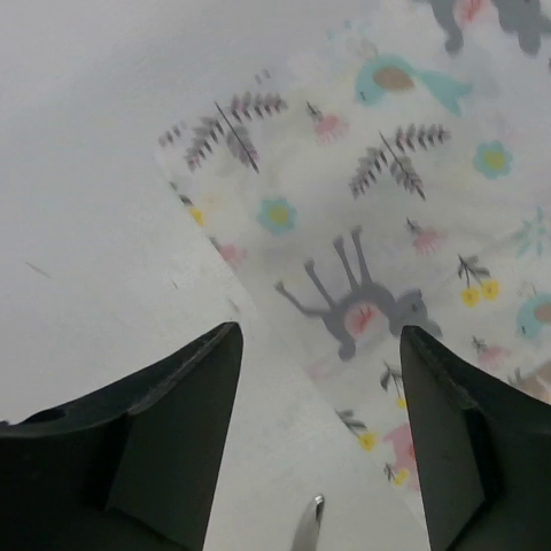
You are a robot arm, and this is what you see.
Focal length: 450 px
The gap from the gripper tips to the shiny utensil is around 240mm.
